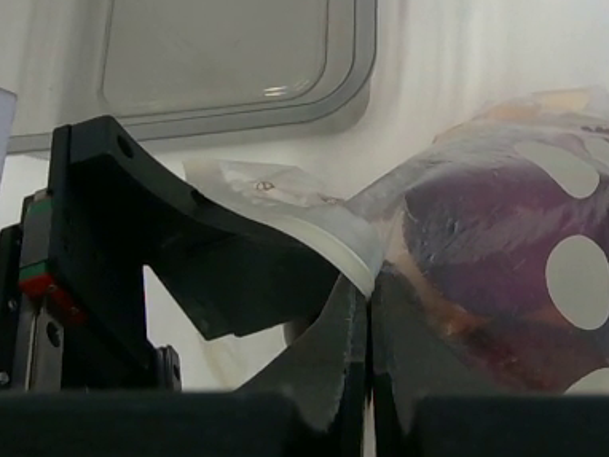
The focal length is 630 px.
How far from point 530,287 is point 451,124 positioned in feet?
0.785

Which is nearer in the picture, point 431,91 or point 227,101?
point 431,91

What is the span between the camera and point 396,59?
1.383ft

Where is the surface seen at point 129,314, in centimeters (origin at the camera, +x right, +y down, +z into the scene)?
(-5.0, 2.5, 18.7)

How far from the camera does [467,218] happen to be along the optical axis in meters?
0.173

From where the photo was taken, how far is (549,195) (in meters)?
0.190

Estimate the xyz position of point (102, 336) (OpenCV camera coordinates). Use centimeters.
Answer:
(-5.2, 2.8, 17.2)

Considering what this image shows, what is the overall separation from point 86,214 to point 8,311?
0.128 feet

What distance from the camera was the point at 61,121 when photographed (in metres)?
0.503

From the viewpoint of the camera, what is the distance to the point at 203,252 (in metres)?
0.208

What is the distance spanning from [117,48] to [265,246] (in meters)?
0.356

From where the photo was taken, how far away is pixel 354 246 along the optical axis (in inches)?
5.34

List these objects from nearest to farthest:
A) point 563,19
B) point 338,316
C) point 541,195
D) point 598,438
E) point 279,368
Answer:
point 598,438 → point 279,368 → point 338,316 → point 541,195 → point 563,19

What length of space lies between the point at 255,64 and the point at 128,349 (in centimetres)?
32.0

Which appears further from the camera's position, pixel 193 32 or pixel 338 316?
pixel 193 32

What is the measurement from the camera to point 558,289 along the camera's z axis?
0.589ft

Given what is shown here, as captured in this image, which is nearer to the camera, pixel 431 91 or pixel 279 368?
pixel 279 368

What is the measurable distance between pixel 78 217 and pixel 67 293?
2.4cm

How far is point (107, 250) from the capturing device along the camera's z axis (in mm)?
186

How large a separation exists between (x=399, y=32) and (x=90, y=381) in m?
0.329

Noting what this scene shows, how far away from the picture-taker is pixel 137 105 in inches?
19.05

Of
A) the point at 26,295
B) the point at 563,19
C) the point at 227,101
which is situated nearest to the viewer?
the point at 26,295

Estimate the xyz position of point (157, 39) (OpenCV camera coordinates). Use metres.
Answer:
(-0.113, -0.147, 0.494)
